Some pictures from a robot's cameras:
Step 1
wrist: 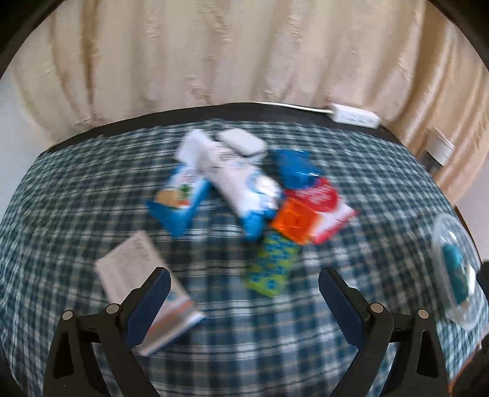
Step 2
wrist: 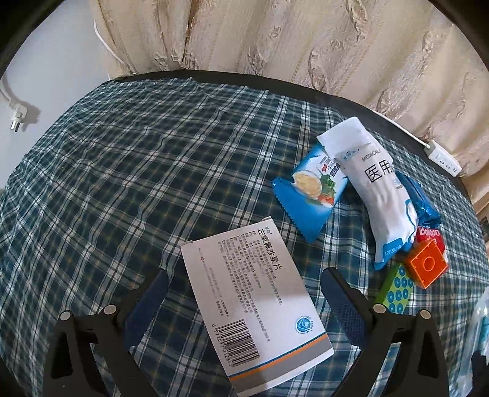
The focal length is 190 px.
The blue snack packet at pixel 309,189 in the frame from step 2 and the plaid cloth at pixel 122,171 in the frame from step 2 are 7.2 inches apart.
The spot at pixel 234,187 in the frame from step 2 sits 6.5 inches from the camera.
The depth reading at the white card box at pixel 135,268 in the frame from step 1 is 5.5 inches.
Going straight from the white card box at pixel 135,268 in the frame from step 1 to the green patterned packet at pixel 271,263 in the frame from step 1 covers 4.8 inches.
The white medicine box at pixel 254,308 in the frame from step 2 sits 3.8 inches from the camera.
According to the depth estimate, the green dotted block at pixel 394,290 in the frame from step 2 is 4.4 inches from the camera.
